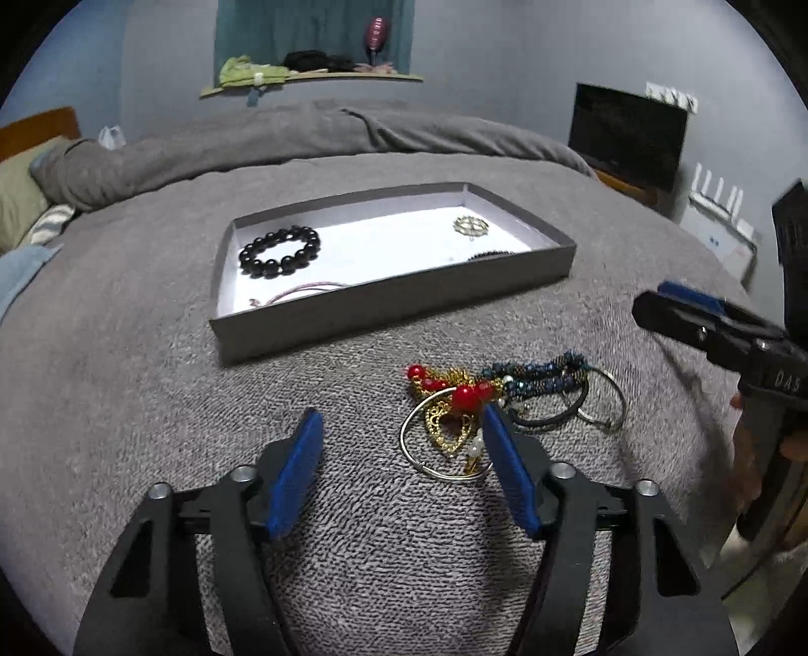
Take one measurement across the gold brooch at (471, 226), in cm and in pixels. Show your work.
Physical span: about 4.0 cm
Edge pixels: (453, 221), (488, 231)
Apparent span = sqrt((488 - 453)^2 + (231 - 221)^2) = 36 px
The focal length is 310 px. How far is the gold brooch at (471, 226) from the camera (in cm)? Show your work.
Depth = focal length * physical span / apparent span = 310 * 4.0 / 36 = 34.4 cm
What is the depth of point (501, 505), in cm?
11.2
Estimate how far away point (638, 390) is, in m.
0.159
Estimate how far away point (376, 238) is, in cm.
30.7
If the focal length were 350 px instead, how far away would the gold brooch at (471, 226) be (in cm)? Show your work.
Depth = focal length * physical span / apparent span = 350 * 4.0 / 36 = 38.9 cm
